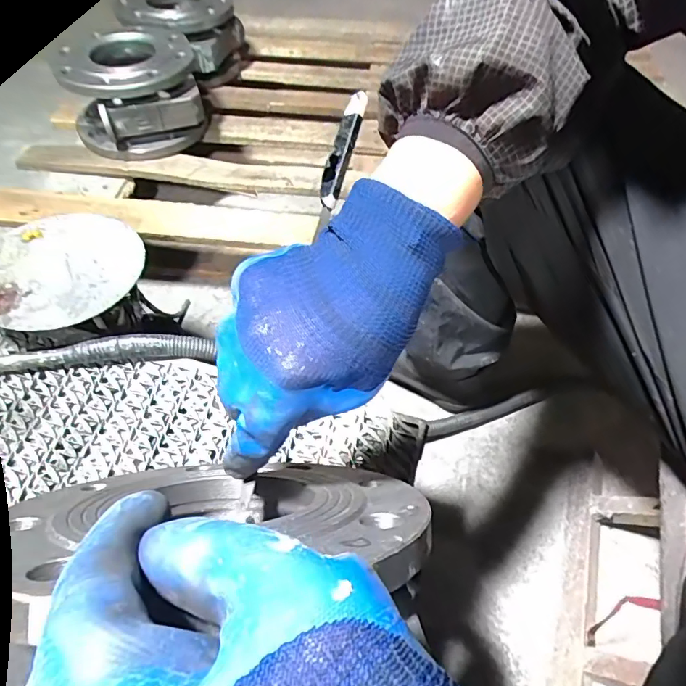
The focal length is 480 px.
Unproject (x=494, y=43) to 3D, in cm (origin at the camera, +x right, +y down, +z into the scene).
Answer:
(6.7, -13.1, 20.9)

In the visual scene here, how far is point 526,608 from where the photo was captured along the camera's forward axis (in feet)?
1.78

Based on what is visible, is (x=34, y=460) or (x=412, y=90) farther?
(x=34, y=460)

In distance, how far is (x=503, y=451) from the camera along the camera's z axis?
65.5 centimetres

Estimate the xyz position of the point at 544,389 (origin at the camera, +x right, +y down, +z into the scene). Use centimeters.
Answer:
(29.5, 6.8, 69.4)

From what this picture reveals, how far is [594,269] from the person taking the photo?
337 millimetres

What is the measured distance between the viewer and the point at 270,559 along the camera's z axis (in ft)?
0.40

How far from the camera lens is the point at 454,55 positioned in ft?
0.71

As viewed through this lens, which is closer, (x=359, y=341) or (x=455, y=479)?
(x=359, y=341)

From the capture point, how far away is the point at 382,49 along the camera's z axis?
3.637 feet

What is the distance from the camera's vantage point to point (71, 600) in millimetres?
118

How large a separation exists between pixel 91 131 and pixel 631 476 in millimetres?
949

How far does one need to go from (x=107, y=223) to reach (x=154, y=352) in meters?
0.17

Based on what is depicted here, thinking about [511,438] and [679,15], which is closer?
[679,15]

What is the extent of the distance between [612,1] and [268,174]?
62.7 centimetres

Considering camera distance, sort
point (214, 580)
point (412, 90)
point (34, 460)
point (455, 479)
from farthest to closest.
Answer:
1. point (455, 479)
2. point (34, 460)
3. point (412, 90)
4. point (214, 580)

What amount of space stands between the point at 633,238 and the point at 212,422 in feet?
1.22

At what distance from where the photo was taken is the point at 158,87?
2.257 feet

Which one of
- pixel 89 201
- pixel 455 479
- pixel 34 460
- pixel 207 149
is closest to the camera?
pixel 34 460

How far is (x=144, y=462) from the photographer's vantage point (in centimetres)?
42.0

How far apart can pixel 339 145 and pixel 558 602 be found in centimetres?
54.7

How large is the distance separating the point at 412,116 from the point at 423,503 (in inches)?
7.85

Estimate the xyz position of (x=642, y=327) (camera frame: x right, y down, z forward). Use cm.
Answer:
(20.8, -1.1, 33.0)
